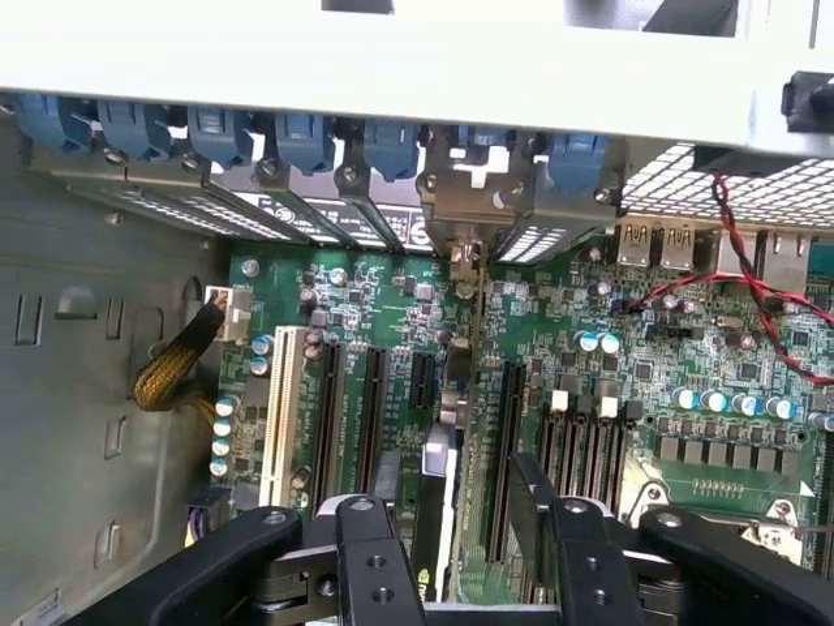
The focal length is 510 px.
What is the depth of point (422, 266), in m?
0.235
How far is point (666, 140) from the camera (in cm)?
8.2
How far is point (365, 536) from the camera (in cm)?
9.4
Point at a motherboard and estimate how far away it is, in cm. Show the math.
Location: (667, 403)
Endpoints: (215, 423), (824, 420)
Span in the image = sqrt((824 - 215)^2 + (423 - 420)^2) = 609 px
Real span ≈ 27.0 cm
Distance = focal length * real span / span in the image = 510 * 27.0 / 609 = 22.6 cm
